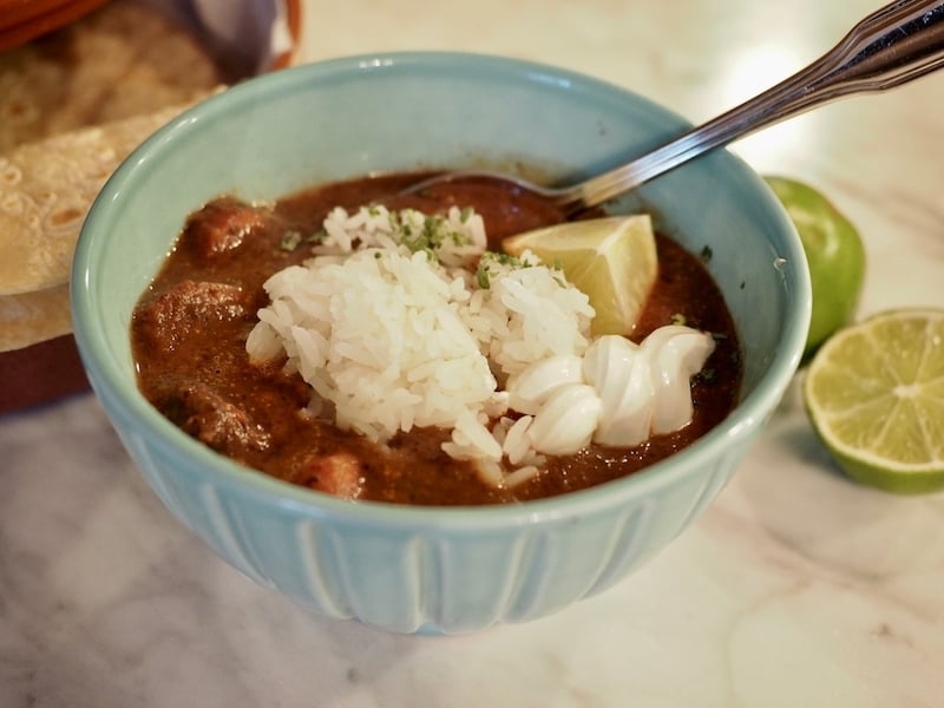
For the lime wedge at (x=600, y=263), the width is 2.8 centimeters.
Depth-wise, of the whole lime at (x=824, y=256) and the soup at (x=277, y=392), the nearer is the soup.
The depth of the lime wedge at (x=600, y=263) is 35.0 centimeters.
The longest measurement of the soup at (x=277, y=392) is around 13.4 centimeters.
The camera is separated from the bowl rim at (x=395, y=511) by 26.9 centimeters.
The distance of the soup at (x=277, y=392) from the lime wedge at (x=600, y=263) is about 8.0 centimeters.
